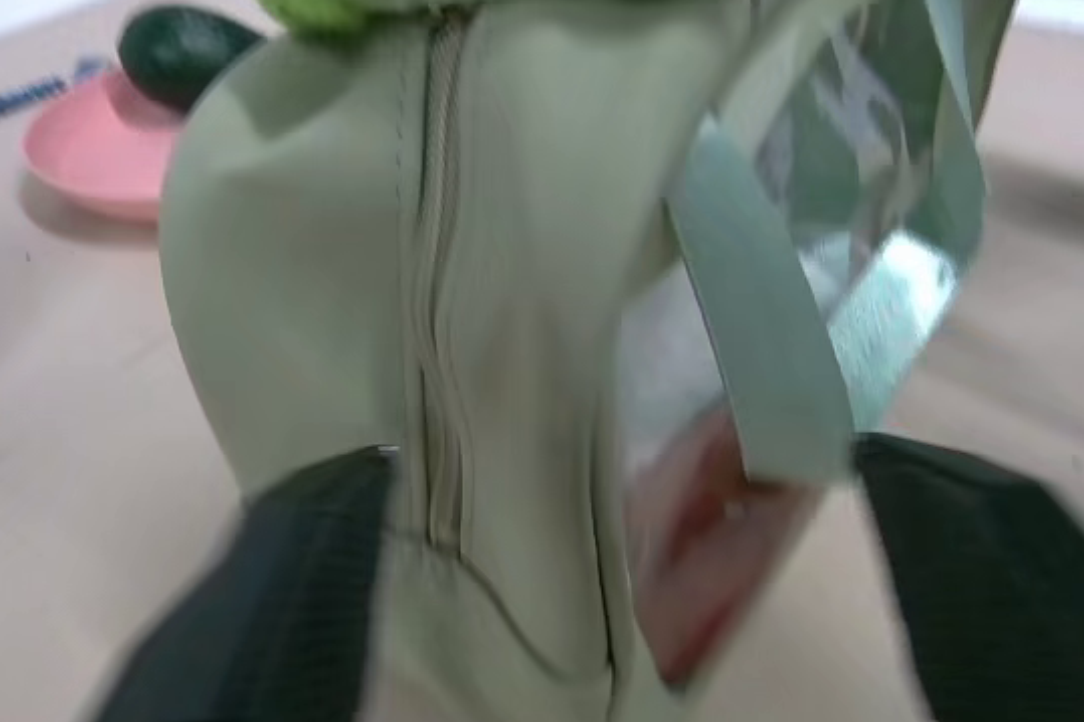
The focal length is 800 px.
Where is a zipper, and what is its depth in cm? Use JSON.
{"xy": [439, 206], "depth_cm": 11.0}
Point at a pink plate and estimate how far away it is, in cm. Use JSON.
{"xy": [99, 145], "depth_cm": 41.9}
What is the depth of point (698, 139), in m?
0.115
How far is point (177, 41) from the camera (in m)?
0.412
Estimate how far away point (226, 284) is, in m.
0.128
